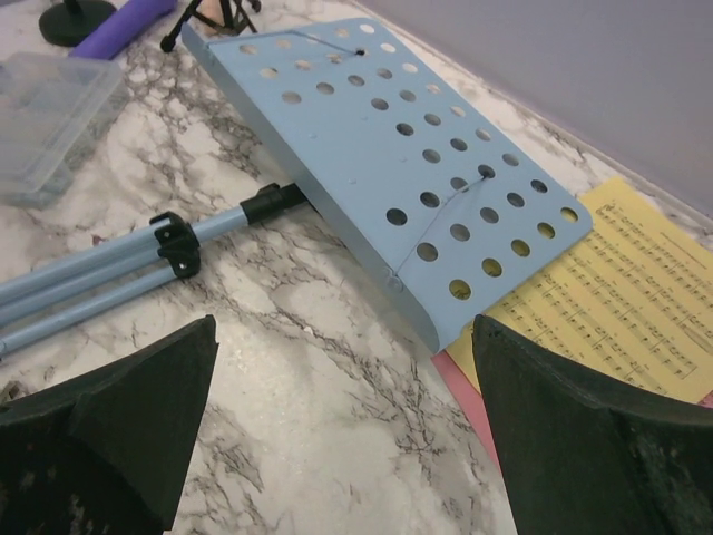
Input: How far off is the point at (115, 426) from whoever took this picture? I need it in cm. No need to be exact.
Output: 9
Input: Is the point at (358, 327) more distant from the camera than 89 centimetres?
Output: no
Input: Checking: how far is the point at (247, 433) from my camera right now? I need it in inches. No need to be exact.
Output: 13
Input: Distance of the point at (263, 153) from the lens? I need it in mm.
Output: 501
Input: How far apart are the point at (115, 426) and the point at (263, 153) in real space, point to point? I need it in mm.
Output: 449
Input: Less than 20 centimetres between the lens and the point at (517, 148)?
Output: no
